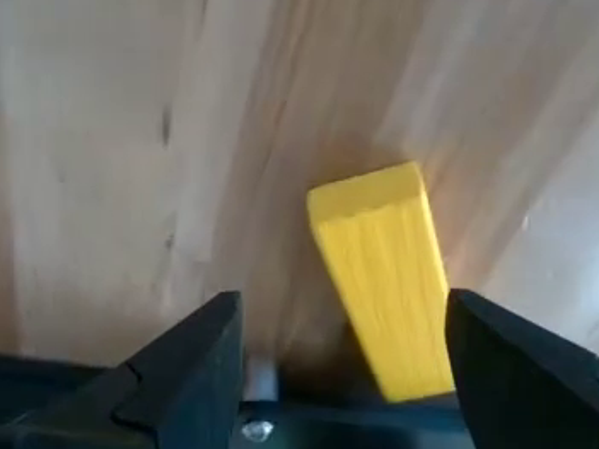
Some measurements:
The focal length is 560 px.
Prompt: The yellow bar block at x=386, y=279 is to the right of the end effector, true? Yes or no?
Response: yes

Prompt: Range to the yellow bar block at x=386, y=279, in millimeters?
Response: 153 mm

